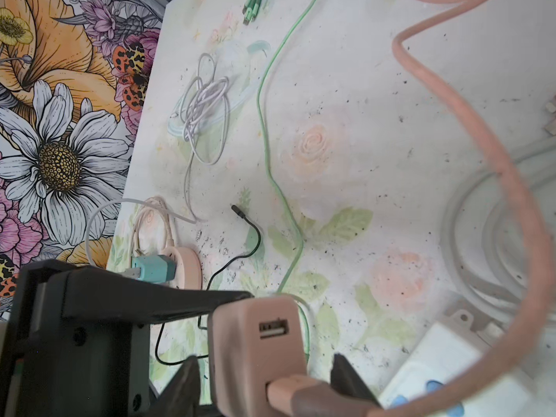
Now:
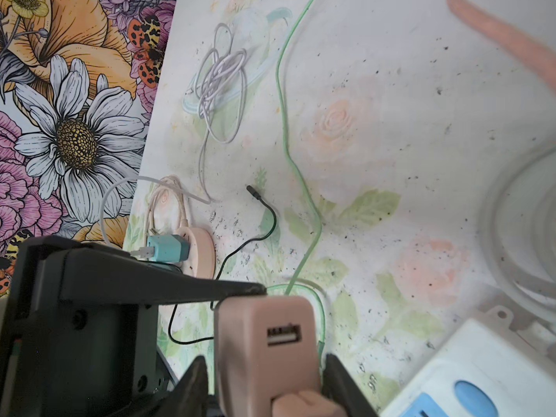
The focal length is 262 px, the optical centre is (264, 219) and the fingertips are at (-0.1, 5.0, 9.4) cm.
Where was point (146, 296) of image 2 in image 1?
[144, 308]
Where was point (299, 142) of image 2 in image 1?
[280, 164]
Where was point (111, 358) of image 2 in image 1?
[103, 376]
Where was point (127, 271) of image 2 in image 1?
[126, 287]
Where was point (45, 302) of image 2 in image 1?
[46, 321]
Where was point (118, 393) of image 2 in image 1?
[115, 410]
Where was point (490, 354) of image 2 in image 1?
[454, 354]
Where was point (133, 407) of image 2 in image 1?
out of view
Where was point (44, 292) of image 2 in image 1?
[45, 312]
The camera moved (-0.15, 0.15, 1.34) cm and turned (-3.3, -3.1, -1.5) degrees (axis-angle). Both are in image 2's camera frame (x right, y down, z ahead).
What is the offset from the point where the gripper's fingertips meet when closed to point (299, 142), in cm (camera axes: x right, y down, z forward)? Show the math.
Same point in image 1: (280, 164)
Lens distortion: small
With the camera's turn undone = (280, 164) rotated by (3.3, 3.1, 1.5) degrees = (296, 148)
Parallax in y = 148 - 142 = 6 px, too small to triangulate
Depth: about 28.9 cm
Right of the camera: about 3.9 cm
Down from the camera: about -7.9 cm
Offset = (right, down, depth) - fingertips = (3.9, -7.9, 28.9) - (-0.1, 5.0, 9.4) = (4.0, -12.9, 19.5) cm
Between the fingers? no
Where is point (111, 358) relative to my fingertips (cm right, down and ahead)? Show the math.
Same point in image 1: (103, 376)
Lens distortion: small
With the camera's turn undone = (103, 376) rotated by (3.3, 3.1, 1.5) degrees = (123, 348)
Parallax in x = 123 - 111 = 12 px
Pixels from centre = 123 - 264 = -141 px
Depth = (focal length * move right - pixels from centre * move ahead) / parallax = (262 * (-0.15) - (-141) * 1.34) / 12 = (-39.3 - (-188.94)) / 12 = 149.64 / 12 = 12.5 cm
Right of the camera: about -7.3 cm
Down from the camera: about 6.2 cm
Offset = (right, down, depth) - fingertips = (-7.3, 6.2, 12.5) - (-0.1, 5.0, 9.4) = (-7.2, 1.2, 3.1) cm
Between the fingers? no
